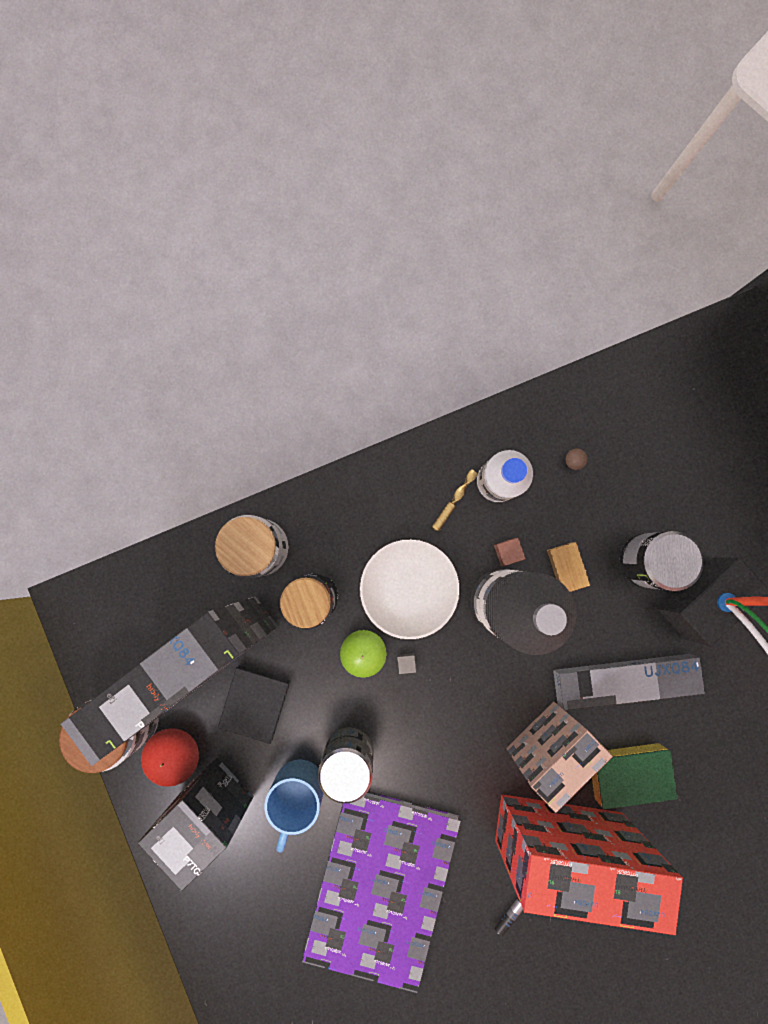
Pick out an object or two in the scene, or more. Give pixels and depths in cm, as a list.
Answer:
- battery [509, 918]: 104.3 cm
- sponge [635, 777]: 102.7 cm

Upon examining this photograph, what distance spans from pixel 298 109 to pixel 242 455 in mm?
830

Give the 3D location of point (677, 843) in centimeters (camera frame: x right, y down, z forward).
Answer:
(39.6, 44.7, 106.3)

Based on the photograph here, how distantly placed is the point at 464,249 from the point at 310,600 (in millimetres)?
1185

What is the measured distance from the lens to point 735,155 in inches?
73.05

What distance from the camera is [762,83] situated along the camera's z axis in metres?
1.390

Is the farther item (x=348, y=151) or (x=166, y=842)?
(x=348, y=151)

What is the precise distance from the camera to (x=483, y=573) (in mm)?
1082

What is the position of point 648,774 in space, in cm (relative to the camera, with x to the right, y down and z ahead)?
(34.5, 34.2, 102.8)

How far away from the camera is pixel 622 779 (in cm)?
102.7

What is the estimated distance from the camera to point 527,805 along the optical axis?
3.384 feet

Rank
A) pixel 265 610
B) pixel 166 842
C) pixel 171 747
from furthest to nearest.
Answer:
pixel 265 610
pixel 171 747
pixel 166 842

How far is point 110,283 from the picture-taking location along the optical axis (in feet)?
6.017

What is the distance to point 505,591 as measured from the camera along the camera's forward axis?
84.4cm

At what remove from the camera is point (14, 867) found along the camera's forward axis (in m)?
0.931

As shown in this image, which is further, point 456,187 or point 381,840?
point 456,187

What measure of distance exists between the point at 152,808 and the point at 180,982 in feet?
1.197

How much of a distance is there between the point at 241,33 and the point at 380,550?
1.479 m
